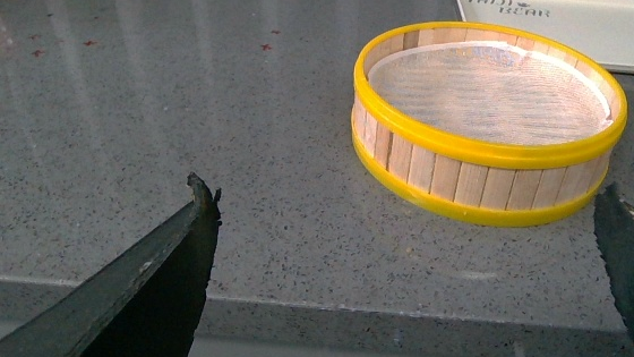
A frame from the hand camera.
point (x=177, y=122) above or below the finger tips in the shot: above
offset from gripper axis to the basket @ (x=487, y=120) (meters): 0.096 right / 0.123 down
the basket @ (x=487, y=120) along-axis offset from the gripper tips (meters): 0.247
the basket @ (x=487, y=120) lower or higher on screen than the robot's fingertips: higher
